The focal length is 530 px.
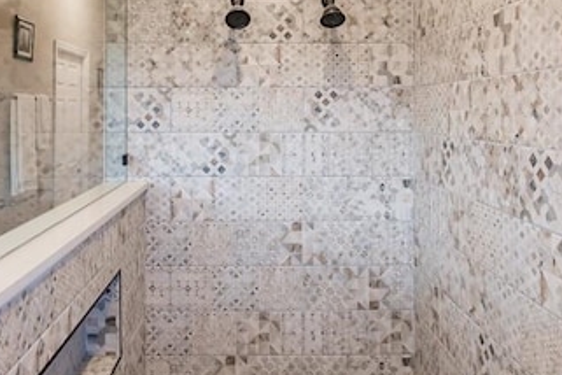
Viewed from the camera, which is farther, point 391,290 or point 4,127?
point 391,290

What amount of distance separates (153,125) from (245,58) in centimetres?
54

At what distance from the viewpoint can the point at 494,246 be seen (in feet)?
5.55

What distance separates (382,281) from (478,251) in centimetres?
81

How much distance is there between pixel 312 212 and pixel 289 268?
28 centimetres

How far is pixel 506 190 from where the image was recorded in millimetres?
1596

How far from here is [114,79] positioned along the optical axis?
2.40 m

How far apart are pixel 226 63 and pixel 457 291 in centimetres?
138

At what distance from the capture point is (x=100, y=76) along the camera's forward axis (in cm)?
227

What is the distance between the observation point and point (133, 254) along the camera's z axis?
2.32 m

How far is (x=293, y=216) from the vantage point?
2538 mm

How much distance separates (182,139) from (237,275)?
69 centimetres

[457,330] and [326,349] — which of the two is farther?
[326,349]

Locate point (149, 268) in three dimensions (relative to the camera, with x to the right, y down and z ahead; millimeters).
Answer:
(-619, 372, 2541)

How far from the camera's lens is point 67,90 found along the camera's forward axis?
1.96m

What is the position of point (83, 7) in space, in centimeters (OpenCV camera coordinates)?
(-79, -72, 205)

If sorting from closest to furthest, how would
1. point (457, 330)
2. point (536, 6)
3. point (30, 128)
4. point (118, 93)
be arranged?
point (536, 6), point (30, 128), point (457, 330), point (118, 93)

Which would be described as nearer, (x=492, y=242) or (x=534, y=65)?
(x=534, y=65)

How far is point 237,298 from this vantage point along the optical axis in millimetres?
2568

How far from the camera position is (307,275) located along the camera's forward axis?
8.42ft

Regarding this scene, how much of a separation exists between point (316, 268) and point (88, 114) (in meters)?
1.24

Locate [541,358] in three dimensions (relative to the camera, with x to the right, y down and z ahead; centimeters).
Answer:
(67, 43, 144)

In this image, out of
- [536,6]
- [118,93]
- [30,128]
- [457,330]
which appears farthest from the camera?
[118,93]
